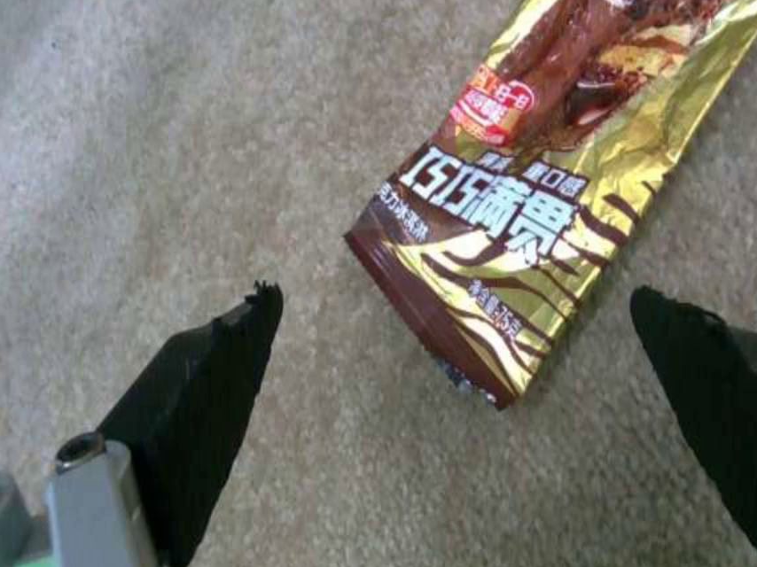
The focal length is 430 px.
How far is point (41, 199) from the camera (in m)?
0.25
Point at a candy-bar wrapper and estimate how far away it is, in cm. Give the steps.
Position in the image: (549, 176)
Opposite edges: (469, 80), (650, 202)
Span in pixels = sqrt((650 - 469)^2 + (202 - 80)^2) = 218 px
Real span ≈ 7.2 cm
Depth = focal length * real span / span in pixels = 430 * 7.2 / 218 = 14.2 cm
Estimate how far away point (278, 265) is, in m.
0.18
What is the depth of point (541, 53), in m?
0.15
